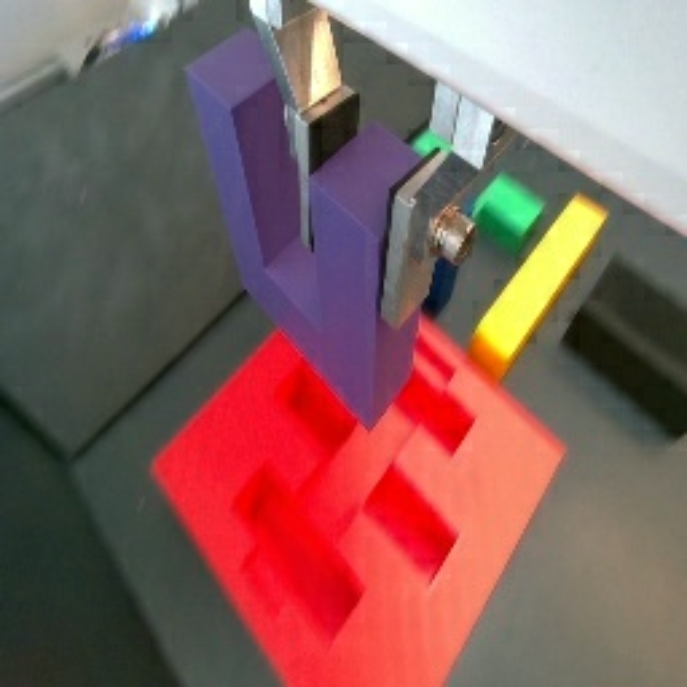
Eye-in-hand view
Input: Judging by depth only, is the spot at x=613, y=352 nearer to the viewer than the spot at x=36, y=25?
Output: yep
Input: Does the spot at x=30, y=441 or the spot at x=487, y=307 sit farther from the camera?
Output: the spot at x=487, y=307
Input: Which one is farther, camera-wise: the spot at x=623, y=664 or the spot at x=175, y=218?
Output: the spot at x=175, y=218
